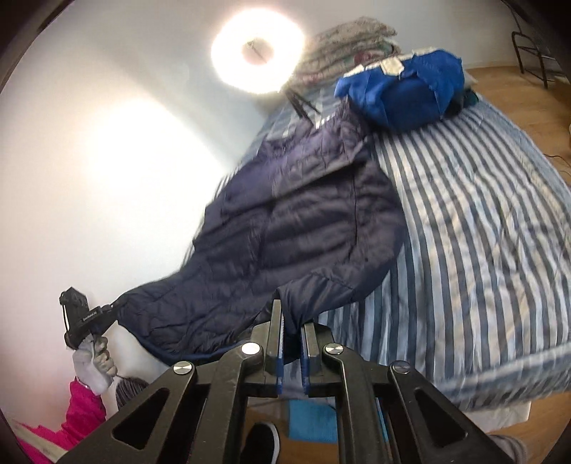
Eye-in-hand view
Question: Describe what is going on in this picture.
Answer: A dark padded jacket is spread out on a striped bed cover while grippers hold or reach for it, with a bright blue item and a pile of folded fabric further back.

Question: Please report the distance between the lens and the bright blue garment at pixel column 403, row 96. [cm] Round it. Reply in plain English.
Answer: Roughly 30cm from the viewpoint.

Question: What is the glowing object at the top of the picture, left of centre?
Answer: A ring-shaped light

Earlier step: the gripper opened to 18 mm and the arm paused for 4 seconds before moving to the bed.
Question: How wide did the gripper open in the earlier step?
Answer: 18 mm

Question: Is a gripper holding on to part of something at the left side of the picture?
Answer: Yes, a gripper there is holding the end of a dark sleeve.

